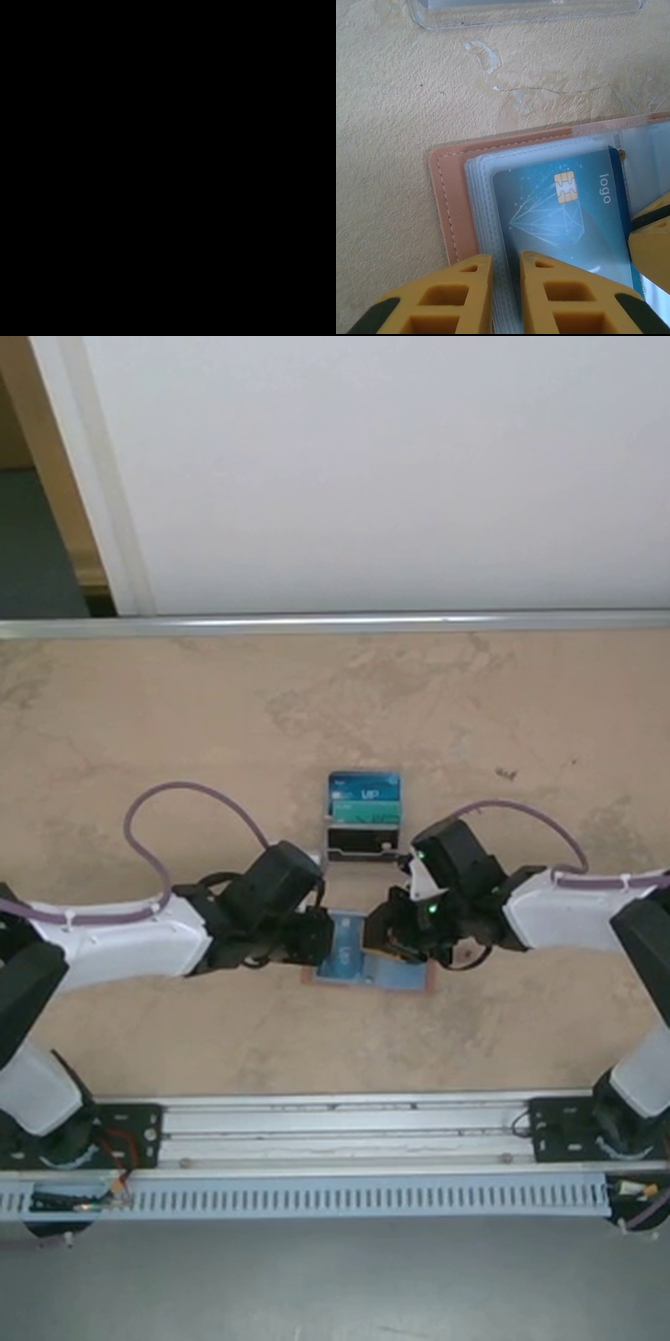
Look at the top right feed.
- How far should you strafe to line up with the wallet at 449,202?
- left: 2.0 cm
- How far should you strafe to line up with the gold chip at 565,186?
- right: 2.2 cm
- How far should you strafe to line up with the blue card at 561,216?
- right: 2.1 cm
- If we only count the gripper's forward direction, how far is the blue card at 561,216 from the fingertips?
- 1.2 cm
